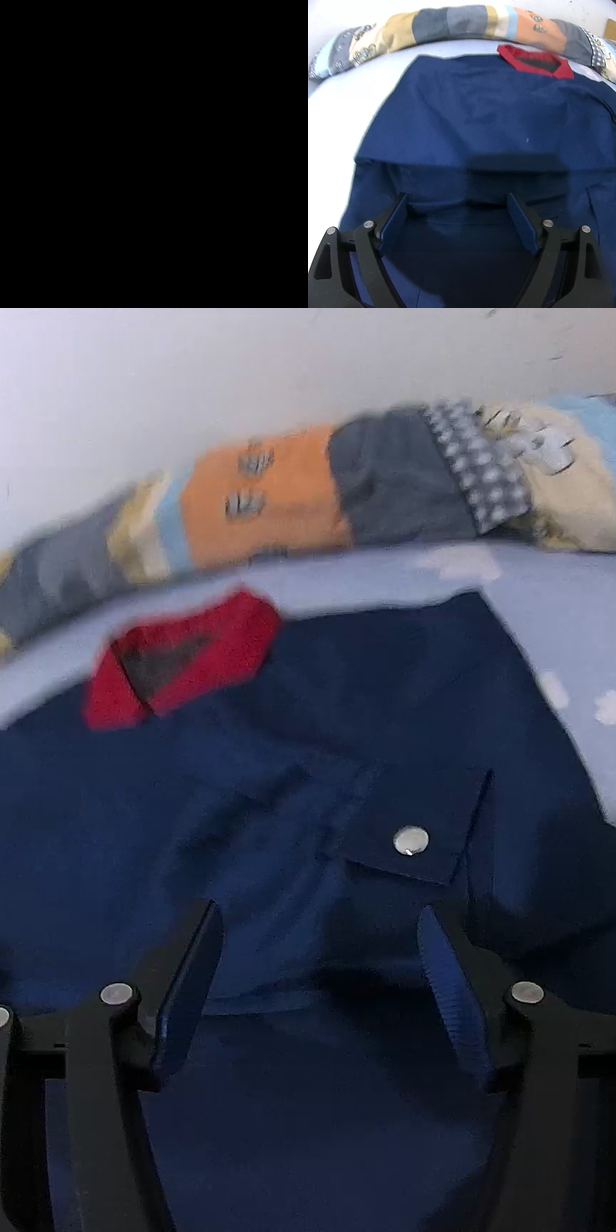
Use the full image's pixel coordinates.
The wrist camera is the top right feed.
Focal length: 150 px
- Give me the depth of the large navy jacket at pixel <488, 123>.
- 15.2 centimetres.
- What distance separates point <394, 131> from the camera?
- 14.6 centimetres.
- closer to camera: point <456, 39> or point <479, 236>?
- Point <479, 236>.
- What's the depth to point <481, 156>?
- 13.1 centimetres.
- What's the camera's distance to point <478, 101>?
- 17.1 centimetres.
- In three-dimensional space, how far apart are point <334, 158> and the large navy jacket at pixel <488, 123>?
- 27.2 centimetres.
